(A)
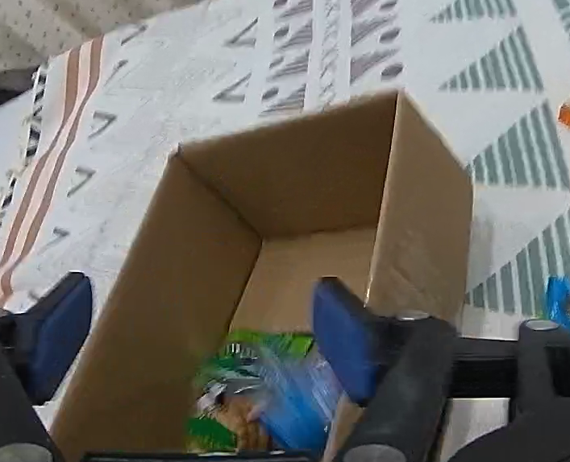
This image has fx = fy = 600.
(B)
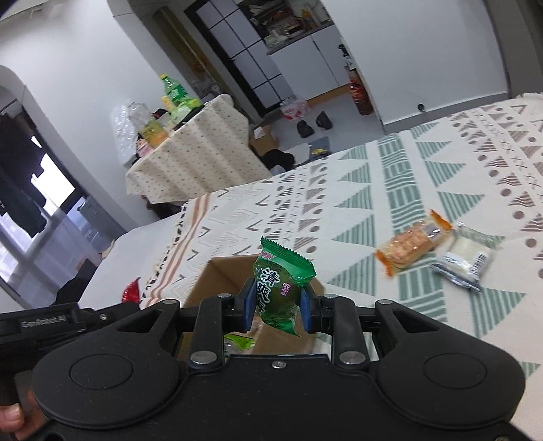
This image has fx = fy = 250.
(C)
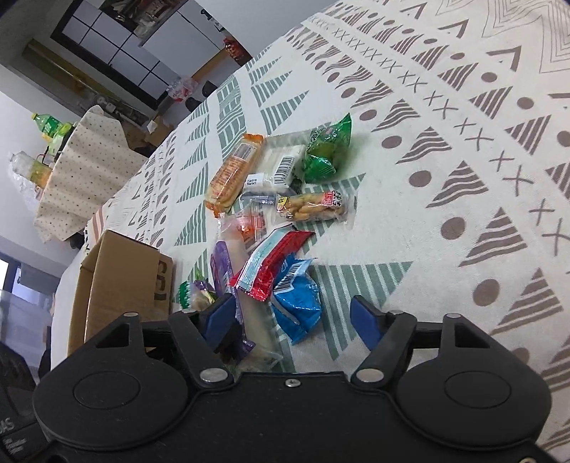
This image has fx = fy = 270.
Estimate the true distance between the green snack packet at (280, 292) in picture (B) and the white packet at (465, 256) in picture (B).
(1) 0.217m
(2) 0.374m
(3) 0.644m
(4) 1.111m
1
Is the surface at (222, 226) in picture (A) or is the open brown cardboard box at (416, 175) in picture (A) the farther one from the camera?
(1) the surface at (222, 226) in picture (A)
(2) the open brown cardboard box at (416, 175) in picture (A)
1
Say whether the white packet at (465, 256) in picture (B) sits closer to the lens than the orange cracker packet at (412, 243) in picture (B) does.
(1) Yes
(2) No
1
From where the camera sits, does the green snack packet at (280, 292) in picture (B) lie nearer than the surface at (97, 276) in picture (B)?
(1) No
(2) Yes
2
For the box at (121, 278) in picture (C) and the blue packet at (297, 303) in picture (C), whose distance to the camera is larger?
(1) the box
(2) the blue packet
1
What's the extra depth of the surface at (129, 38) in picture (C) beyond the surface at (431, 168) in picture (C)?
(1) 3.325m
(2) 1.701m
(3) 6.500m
2
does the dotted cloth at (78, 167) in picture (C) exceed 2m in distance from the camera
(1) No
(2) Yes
1
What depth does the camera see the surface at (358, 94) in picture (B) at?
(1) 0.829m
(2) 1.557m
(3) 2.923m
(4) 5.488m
2
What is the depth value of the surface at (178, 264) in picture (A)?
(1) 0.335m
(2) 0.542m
1
